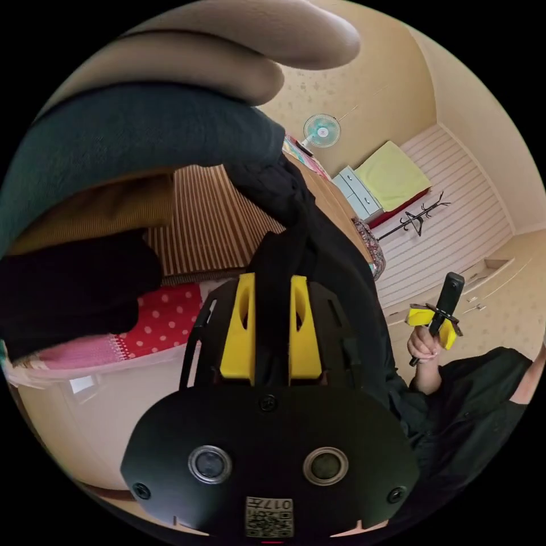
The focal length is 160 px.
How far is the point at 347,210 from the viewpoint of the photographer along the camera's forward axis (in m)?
1.442

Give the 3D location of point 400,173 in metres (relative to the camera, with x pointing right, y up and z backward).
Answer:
(2.375, 2.027, -2.110)

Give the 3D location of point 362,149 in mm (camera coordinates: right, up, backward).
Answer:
(1664, 2517, -2234)

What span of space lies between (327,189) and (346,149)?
6.392 feet

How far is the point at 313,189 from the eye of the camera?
3.368 ft

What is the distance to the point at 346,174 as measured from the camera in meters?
2.670

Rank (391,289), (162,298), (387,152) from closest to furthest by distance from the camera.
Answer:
(162,298) < (387,152) < (391,289)

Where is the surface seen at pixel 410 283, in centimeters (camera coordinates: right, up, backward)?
(291.0, -10.1, -274.3)

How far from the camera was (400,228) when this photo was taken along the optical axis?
2.650 metres

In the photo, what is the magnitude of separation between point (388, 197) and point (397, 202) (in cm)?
20.5

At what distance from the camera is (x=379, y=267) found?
1310 millimetres

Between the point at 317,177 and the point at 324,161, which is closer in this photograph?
the point at 317,177

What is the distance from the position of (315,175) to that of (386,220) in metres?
2.502

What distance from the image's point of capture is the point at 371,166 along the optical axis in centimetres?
243.2

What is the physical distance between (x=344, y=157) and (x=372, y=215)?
49.16 inches

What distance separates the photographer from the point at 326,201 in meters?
1.096

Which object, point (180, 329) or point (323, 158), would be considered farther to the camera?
point (323, 158)

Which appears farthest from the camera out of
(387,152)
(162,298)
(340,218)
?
(387,152)

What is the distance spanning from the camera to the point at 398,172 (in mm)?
2118

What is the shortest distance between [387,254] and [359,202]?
4.214ft

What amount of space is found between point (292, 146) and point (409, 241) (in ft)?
9.605

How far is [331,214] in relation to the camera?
1034 millimetres
